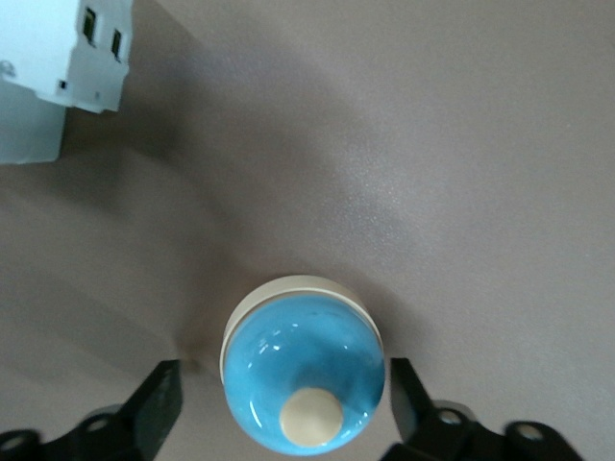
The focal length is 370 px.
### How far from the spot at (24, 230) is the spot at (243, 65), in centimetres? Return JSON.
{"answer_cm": 9.8}

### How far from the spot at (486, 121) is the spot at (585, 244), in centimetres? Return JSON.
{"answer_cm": 6.9}

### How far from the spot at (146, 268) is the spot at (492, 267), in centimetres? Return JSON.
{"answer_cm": 13.7}

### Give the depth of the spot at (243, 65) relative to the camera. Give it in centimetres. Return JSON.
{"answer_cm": 12.8}

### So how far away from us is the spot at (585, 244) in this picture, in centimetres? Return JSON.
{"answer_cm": 15.4}

